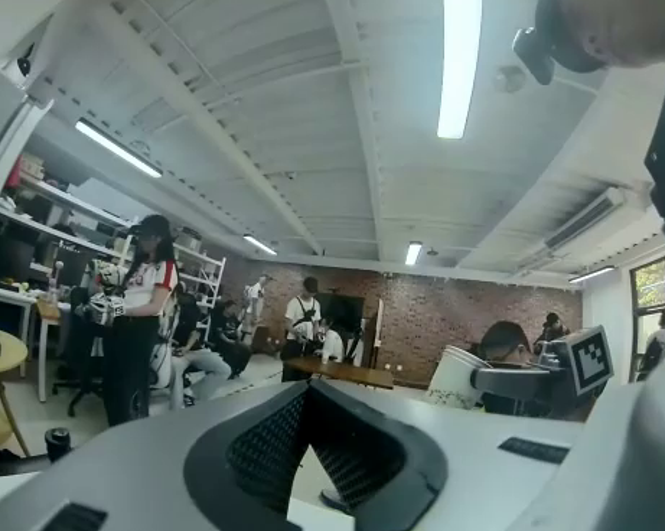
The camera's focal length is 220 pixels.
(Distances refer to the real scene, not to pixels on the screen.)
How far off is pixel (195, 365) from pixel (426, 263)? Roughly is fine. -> 481 cm
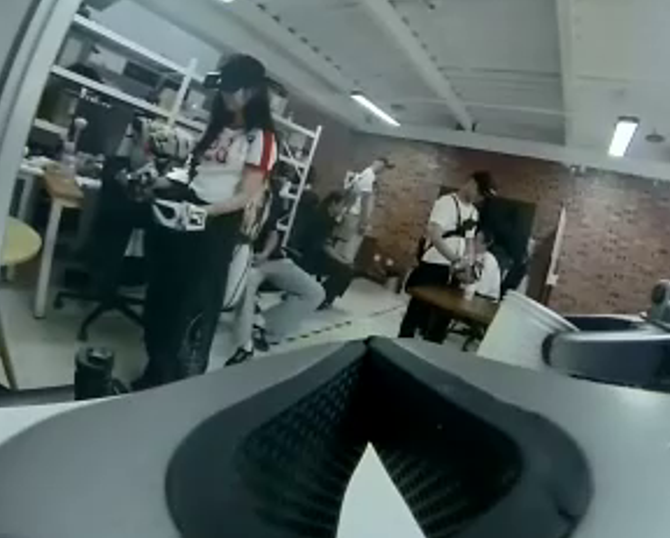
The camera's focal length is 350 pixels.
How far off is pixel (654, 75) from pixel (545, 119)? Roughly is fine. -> 189 cm
